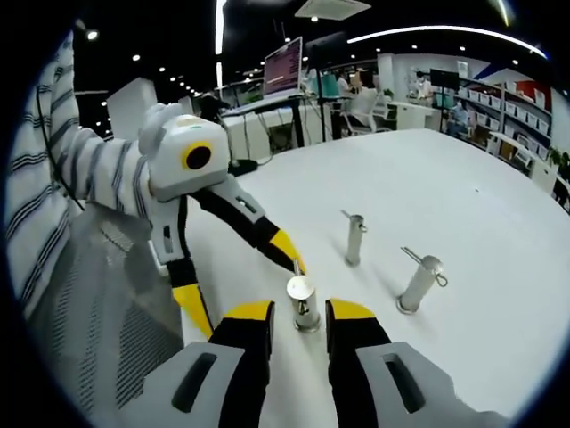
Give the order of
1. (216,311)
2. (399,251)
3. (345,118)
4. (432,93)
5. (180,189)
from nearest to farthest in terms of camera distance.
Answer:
(180,189) < (216,311) < (399,251) < (345,118) < (432,93)

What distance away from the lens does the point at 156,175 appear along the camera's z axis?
0.119 metres

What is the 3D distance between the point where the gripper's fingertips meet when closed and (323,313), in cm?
5.3

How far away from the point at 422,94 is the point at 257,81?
14.065 ft

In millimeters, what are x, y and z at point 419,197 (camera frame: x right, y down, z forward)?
(227, -37, 289)

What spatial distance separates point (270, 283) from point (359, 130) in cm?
230.6

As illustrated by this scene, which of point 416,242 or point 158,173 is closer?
point 158,173

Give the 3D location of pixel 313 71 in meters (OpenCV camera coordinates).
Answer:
(0.200, -1.483, 1.491)

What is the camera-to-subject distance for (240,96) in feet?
13.713

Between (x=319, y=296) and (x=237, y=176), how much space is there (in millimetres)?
380

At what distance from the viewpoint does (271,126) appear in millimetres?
1820

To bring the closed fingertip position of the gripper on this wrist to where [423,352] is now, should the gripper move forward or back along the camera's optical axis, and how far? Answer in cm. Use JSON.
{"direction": "back", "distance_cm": 2.0}

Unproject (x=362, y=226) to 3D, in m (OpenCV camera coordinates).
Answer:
(0.063, 0.008, 0.169)

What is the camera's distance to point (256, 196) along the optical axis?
0.363 m

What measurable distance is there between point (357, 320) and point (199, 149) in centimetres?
15.1

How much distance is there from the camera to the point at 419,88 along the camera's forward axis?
2800 mm

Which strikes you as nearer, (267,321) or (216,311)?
(267,321)

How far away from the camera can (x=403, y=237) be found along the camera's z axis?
22.3 centimetres

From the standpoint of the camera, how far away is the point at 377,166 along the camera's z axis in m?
0.407

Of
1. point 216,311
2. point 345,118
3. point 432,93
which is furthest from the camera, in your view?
point 432,93

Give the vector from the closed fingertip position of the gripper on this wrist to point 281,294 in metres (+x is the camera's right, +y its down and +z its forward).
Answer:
(-0.017, 0.019, 0.061)

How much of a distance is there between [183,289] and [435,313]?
231mm

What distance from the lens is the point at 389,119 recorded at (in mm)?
2877

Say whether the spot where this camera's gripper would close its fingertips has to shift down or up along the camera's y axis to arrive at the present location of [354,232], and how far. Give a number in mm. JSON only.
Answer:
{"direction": "up", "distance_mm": 48}

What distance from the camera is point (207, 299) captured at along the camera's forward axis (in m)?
0.188

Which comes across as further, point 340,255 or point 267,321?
point 340,255

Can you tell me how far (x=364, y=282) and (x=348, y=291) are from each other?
21 mm
